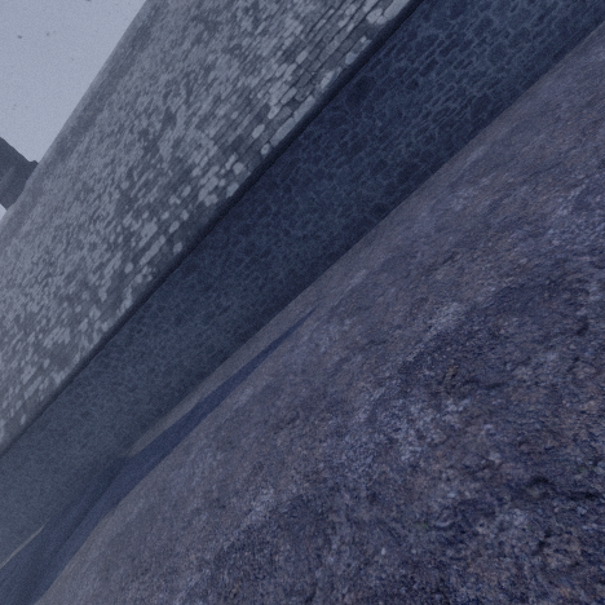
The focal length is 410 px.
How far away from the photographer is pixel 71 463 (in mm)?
13245

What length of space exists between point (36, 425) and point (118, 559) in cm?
736

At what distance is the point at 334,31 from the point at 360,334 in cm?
665

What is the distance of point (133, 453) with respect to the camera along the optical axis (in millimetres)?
11973

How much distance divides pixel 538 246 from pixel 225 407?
6.55 m

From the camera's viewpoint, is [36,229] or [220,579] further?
[36,229]

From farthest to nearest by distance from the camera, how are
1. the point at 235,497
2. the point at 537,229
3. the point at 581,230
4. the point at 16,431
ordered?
the point at 16,431
the point at 235,497
the point at 537,229
the point at 581,230

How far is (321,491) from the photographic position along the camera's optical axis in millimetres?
4569

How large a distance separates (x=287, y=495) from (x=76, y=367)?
907cm

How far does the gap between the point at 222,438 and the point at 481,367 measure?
5.20 m

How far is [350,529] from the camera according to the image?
12.7ft

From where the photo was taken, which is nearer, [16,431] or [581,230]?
[581,230]

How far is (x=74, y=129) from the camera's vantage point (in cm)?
1491

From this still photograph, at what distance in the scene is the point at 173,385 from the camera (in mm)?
11925

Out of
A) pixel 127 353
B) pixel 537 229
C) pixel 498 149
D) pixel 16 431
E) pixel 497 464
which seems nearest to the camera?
pixel 497 464

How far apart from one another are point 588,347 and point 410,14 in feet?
25.2

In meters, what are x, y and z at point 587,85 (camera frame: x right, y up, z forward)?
(4.48, 3.41, 6.88)

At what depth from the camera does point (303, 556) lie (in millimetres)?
4070

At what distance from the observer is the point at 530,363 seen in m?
3.76

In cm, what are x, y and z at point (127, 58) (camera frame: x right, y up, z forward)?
(-597, 825, 1391)

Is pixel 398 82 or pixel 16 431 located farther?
pixel 16 431

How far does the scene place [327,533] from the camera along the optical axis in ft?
13.3

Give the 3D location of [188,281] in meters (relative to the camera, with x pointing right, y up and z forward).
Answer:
(-2.99, 0.54, 10.58)
